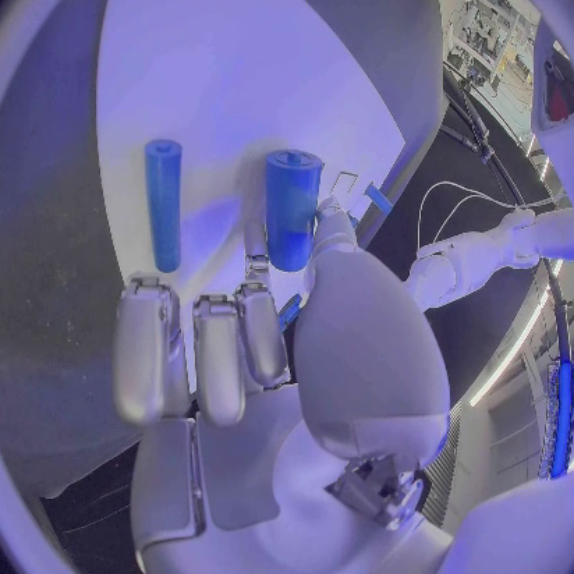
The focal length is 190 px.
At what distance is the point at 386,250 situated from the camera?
0.693m

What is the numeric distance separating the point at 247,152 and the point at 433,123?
56.9 centimetres

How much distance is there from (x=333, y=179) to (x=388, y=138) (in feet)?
0.479

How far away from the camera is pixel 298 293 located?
1.221ft

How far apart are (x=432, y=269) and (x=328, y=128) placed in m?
0.343

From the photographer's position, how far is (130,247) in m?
0.076

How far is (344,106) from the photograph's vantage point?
114 mm

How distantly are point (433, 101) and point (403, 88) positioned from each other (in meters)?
0.229

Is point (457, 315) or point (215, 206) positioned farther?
point (457, 315)

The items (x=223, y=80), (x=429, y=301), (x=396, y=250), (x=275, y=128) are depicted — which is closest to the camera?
(x=223, y=80)

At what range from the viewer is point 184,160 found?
0.232 feet

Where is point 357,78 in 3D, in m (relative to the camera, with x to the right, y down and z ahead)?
(0.052, -0.125, 0.101)

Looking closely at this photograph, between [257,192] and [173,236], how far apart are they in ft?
0.204

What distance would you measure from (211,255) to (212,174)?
0.052m

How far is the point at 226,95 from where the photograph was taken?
0.063 metres

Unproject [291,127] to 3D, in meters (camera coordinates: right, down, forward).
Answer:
(0.003, -0.079, 0.100)

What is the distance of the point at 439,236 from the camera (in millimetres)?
558

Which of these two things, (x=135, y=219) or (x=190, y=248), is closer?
(x=135, y=219)

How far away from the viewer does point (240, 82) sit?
0.206ft

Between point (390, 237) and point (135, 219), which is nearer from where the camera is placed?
point (135, 219)

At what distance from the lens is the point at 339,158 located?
0.512 feet

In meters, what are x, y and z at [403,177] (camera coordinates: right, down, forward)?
(0.339, -0.254, 0.448)

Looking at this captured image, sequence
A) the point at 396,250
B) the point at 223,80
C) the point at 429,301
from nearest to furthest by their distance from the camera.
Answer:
the point at 223,80, the point at 429,301, the point at 396,250
